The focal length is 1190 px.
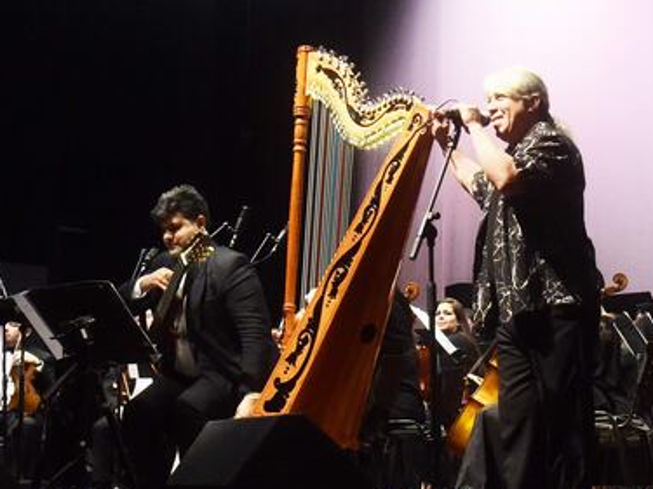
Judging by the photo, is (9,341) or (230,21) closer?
(9,341)

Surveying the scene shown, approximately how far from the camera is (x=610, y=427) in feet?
17.3

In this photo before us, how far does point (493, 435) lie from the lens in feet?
16.0

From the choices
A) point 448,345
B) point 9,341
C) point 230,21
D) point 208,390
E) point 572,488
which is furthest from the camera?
point 230,21

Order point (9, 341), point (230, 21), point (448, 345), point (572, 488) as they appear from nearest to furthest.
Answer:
point (572, 488), point (448, 345), point (9, 341), point (230, 21)

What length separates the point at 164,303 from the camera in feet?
15.9

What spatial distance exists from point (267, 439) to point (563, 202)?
1.24m

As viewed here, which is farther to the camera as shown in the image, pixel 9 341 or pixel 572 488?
pixel 9 341

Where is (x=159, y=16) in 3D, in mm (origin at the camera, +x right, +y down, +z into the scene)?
(-1500, -2059, 10999)

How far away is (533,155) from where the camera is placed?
375 centimetres

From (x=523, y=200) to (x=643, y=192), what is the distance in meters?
6.35

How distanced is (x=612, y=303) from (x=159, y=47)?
538cm

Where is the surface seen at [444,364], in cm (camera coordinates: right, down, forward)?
(72, 73, 720)

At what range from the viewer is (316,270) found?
4.14 meters

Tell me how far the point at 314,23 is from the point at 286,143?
1188 mm

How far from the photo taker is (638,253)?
9.88m

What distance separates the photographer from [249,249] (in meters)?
11.4

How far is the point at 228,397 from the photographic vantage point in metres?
4.79

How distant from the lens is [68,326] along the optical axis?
379 centimetres

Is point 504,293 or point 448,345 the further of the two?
point 448,345

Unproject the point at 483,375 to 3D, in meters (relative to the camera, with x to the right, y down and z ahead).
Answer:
(0.83, 0.70, 6.27)

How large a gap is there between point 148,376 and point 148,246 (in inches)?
126

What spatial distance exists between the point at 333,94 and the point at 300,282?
66cm
